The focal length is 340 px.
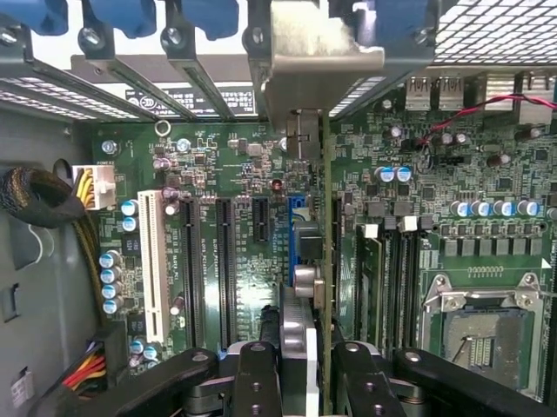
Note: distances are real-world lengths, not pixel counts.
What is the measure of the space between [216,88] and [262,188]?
8.2 centimetres

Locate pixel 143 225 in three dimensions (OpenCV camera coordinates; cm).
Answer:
(-7.3, 0.7, 18.5)

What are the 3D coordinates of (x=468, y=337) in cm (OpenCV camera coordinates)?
(11.8, 7.8, 21.0)

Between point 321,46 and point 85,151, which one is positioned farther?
point 85,151

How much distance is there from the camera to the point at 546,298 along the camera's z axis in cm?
21.0

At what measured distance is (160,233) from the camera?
192 millimetres

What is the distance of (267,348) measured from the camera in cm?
10.5

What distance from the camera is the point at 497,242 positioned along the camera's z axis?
0.652 feet

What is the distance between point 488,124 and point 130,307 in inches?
9.10

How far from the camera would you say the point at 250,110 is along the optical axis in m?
0.17

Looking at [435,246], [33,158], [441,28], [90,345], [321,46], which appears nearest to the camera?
[321,46]

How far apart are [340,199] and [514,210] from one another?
10.3 cm

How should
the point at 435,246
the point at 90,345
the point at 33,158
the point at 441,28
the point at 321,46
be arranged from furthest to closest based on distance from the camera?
the point at 435,246 > the point at 90,345 > the point at 33,158 > the point at 441,28 > the point at 321,46

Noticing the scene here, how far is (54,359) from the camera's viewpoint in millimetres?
169

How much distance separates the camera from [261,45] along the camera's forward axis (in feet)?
0.28

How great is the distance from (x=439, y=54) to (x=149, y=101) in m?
0.12

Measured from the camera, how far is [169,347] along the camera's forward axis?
0.679 ft

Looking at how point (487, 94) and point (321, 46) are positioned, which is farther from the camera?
point (487, 94)

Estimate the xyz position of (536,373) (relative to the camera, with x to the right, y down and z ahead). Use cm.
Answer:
(16.4, 10.2, 21.5)

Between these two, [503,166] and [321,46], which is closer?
[321,46]

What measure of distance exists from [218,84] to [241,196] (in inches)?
3.46

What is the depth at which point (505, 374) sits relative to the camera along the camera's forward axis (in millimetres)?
214

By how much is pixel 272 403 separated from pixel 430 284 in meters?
0.16
